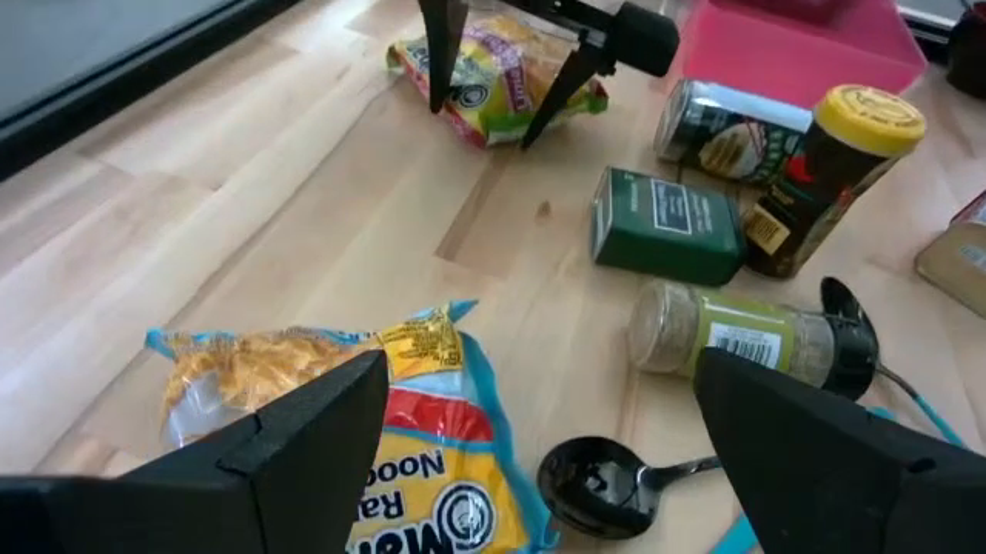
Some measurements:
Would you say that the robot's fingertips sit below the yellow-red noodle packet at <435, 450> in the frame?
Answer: No.
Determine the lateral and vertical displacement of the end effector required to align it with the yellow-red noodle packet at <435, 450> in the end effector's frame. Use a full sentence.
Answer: The alignment correction needed for the yellow-red noodle packet at <435, 450> in gripper coordinates is 0.032 meters to the left and 0.059 meters down.
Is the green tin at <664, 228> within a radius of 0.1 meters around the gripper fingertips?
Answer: no
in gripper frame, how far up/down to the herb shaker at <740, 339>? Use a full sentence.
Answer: The TCP, moving up or down in the gripper's frame to center on the herb shaker at <740, 339>, needs to go 0.045 meters down.
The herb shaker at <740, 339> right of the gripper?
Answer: yes
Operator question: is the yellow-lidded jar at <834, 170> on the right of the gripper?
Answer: yes
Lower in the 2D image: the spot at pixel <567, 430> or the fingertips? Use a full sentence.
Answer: The spot at pixel <567, 430> is lower in the 2D image.
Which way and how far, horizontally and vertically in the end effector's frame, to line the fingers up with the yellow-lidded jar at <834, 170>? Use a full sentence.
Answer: In the end effector's frame, pointing the fingers straight at the yellow-lidded jar at <834, 170> calls for a shift of 0.160 meters to the right and 0.023 meters up.
